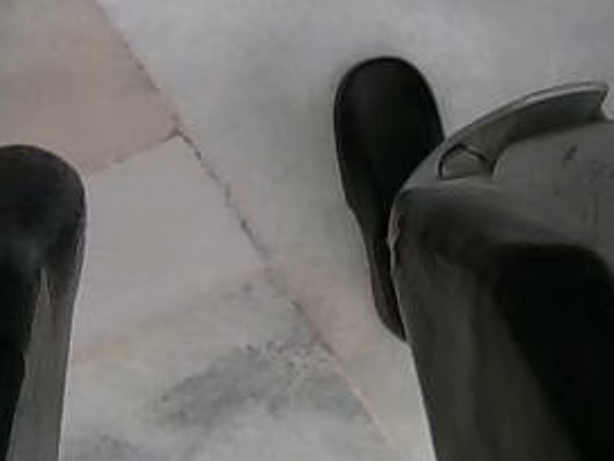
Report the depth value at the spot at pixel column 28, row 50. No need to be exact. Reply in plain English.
In this image, the depth of the spot at pixel column 28, row 50 is roughly 60 cm.
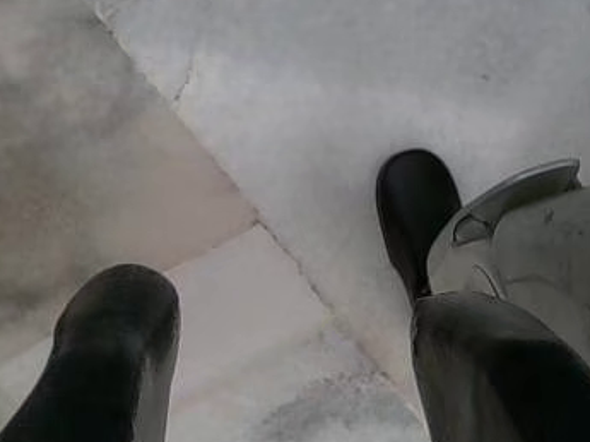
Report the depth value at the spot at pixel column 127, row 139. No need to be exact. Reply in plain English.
In this image, the depth of the spot at pixel column 127, row 139 is roughly 62 cm.
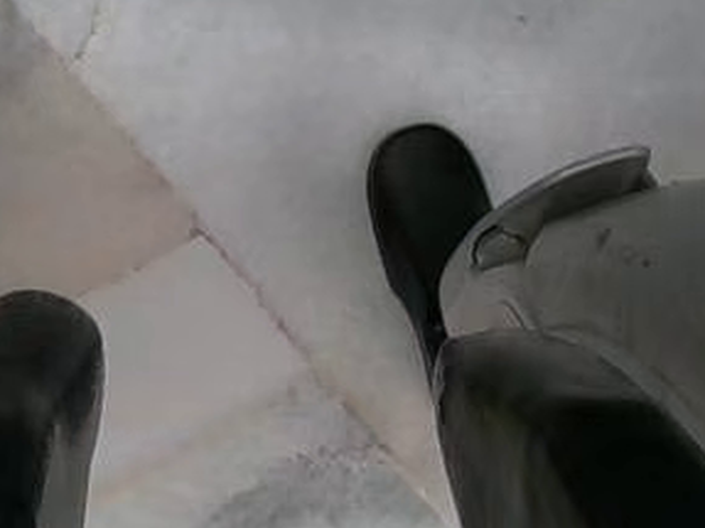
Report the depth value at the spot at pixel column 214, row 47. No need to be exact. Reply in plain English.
In this image, the depth of the spot at pixel column 214, row 47 is roughly 60 cm.
